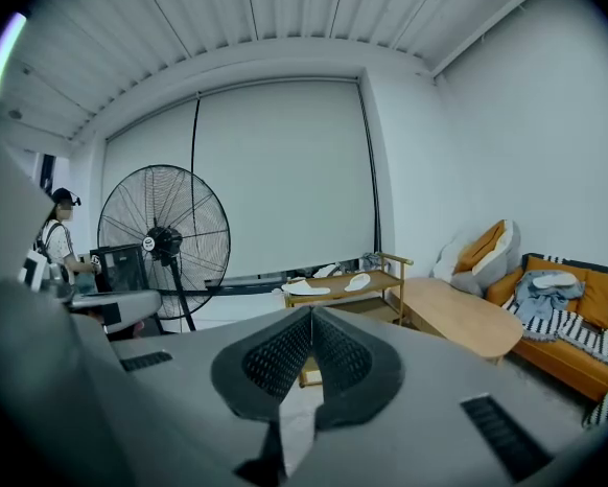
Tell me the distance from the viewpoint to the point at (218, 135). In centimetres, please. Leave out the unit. 117.3
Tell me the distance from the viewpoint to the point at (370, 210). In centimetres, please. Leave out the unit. 140.2
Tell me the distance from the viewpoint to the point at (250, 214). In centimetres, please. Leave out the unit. 131.0
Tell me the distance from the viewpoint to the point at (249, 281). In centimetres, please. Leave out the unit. 165.6
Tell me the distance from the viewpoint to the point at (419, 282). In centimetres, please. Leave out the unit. 112.1
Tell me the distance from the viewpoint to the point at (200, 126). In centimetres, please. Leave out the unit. 114.0
